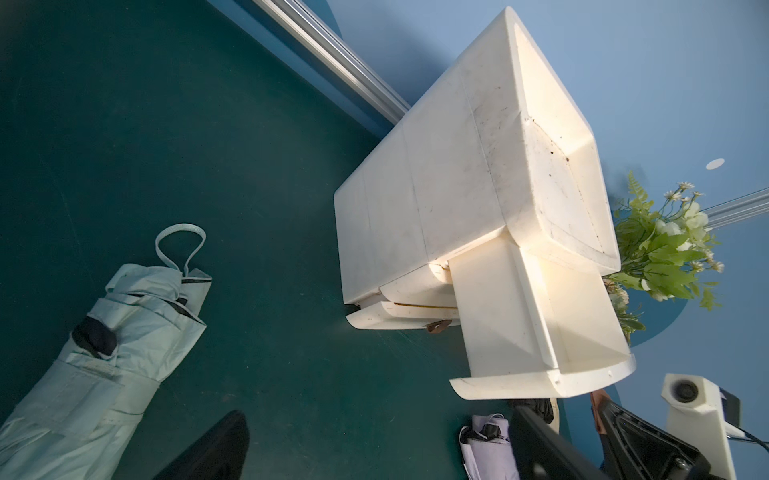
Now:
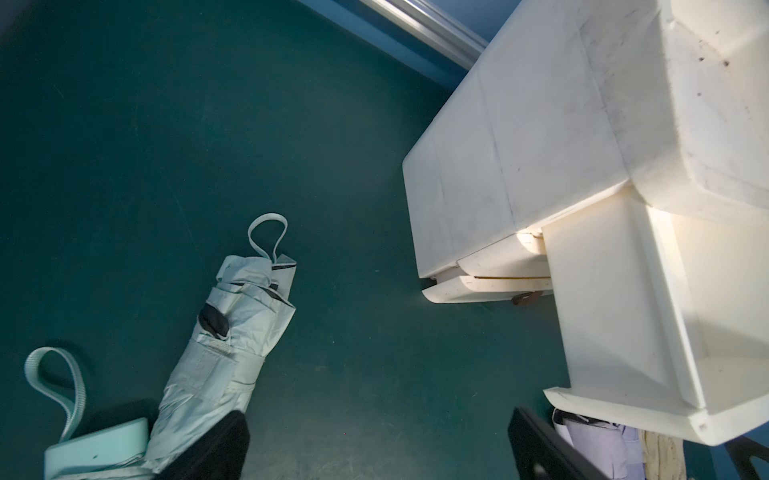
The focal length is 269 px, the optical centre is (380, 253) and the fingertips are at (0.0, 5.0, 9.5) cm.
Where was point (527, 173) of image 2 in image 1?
[437, 215]
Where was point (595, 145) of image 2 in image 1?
[483, 197]
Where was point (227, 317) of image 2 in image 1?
[115, 332]
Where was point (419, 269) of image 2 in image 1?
[345, 295]
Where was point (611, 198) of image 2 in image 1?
[495, 240]
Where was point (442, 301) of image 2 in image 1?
[365, 327]
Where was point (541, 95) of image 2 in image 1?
[447, 155]
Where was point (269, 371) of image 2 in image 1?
[163, 401]
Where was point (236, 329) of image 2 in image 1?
[126, 347]
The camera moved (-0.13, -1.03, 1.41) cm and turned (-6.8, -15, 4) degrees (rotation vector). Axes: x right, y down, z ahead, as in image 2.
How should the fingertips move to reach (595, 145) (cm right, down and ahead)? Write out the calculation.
Same point in image 1: (483, 197)
Lens distortion: small
Without the rotation = (483, 197) rotated by (6.8, 15, -4) degrees = (575, 140)
Disparity in x = 575 - 595 = -20 px
Pixels from centre = 575 - 380 = 195 px
Depth = (focal length * move right - pixels from centre * move ahead) / disparity = (269 * (-0.13) - 195 * 1.41) / (-20) = (-34.97 - 274.95) / (-20) = -309.92 / (-20) = 15.5 cm
Right of the camera ~ 12.4 cm
Down from the camera ~ -5.9 cm
From the fingertips = (right, down, depth) - fingertips = (12.4, -5.9, 15.5) - (0.0, 5.0, 9.5) = (12.4, -10.9, 6.0) cm
Is that point where the fingertips would close? no
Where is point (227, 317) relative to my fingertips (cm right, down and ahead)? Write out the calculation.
Same point in image 1: (115, 332)
Lens distortion: small
Without the rotation = (115, 332) rotated by (6.8, 15, -4) degrees = (236, 300)
Disparity in y = 300 - 317 = -17 px
Pixels from centre = 300 - 253 = 47 px
Depth = (focal length * move down - pixels from centre * move ahead) / disparity = (269 * (-1.03) - 47 * 1.41) / (-17) = (-277.07 - 66.27) / (-17) = -343.34 / (-17) = 20.2 cm
Right of the camera ~ -11.5 cm
Down from the camera ~ 4.4 cm
From the fingertips = (right, down, depth) - fingertips = (-11.5, 4.4, 20.2) - (0.0, 5.0, 9.5) = (-11.5, -0.6, 10.7) cm
Is that point where the fingertips would close? no
